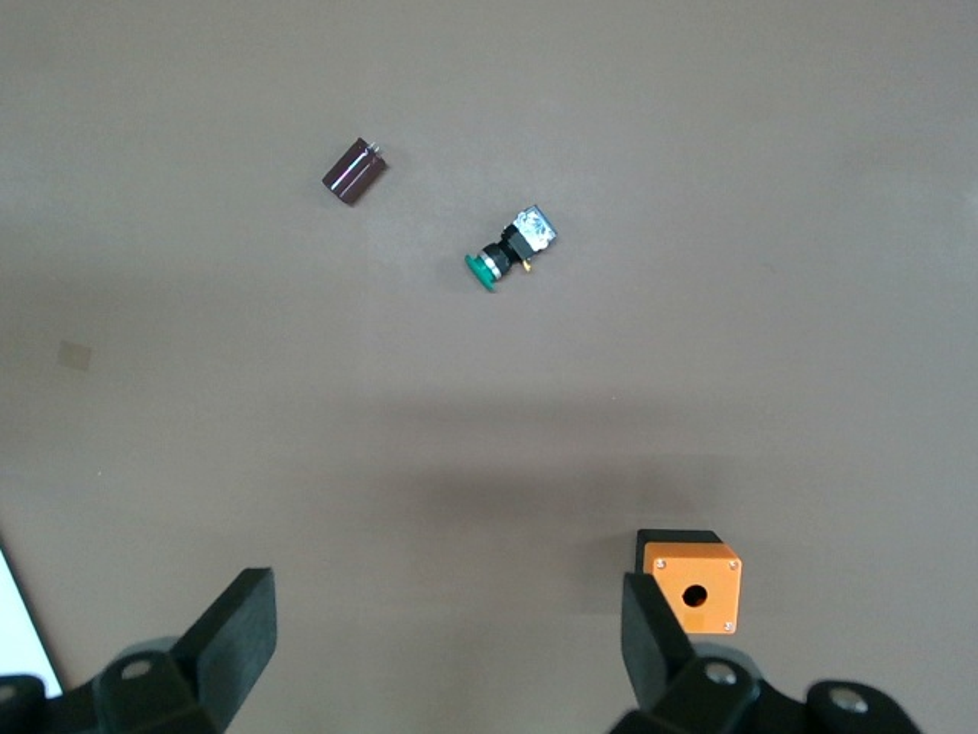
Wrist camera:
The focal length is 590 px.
[request] Would lining up on the orange box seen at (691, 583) mean heading right?
[reply] Yep.
[request] Determine the axial distance between the fingertips and the small dark block. (Unit: inches)
[reply] That'd be 14.5 inches.
[request] If the end effector travels 8.4 inches straight along where it's pointed, does it stop short of the green-capped button?
[reply] Yep.
[request] how much do i slide the jaws over and up or down so they're lined up on the small dark block
(Unit: inches)
[reply] Shift 4.2 inches left and 7.5 inches up.
[request] The green-capped button — how much sideways and how much up or down to line up? (Unit: inches)
[reply] Approximately 1.1 inches right and 4.7 inches up.
[request] Along the gripper's pointing direction, how far is the fingertip plane from the orange box? (Unit: inches)
[reply] 13.3 inches more.
